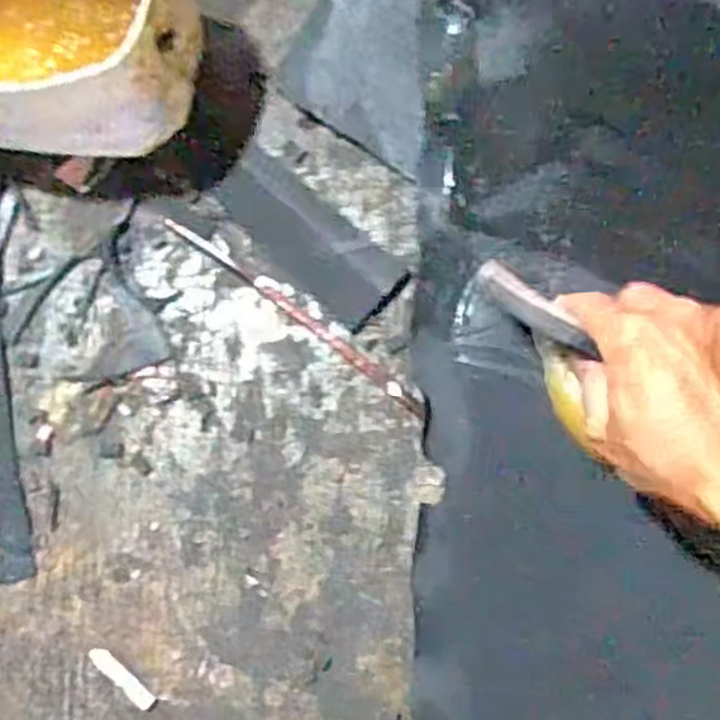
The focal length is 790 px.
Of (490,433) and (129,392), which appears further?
(129,392)

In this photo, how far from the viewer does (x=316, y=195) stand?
1.683 ft

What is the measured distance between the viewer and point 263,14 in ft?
1.772

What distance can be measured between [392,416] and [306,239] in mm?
123

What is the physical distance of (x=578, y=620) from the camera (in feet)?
1.439

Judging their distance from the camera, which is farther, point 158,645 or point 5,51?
point 5,51

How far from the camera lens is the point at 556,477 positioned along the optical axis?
1.483 ft

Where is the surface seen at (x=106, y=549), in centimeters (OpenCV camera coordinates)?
(-16.1, 12.1, 49.4)

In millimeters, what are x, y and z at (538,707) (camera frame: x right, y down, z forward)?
(102, 198, 431)

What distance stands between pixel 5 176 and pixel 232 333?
0.607ft

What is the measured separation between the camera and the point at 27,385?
1.695 ft

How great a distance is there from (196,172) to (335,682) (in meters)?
0.327

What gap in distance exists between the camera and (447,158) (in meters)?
0.489

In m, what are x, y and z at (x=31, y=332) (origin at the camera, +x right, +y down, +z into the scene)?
(-0.213, -0.016, 0.522)

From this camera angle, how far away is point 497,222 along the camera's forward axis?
1.573 ft

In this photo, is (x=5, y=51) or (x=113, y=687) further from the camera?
(x=5, y=51)

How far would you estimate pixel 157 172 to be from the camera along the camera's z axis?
0.524 meters

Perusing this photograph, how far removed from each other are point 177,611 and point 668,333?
1.073 ft

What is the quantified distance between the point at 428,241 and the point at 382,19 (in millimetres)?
148

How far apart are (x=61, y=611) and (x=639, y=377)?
37.9 centimetres

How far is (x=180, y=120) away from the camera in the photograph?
50.8 cm
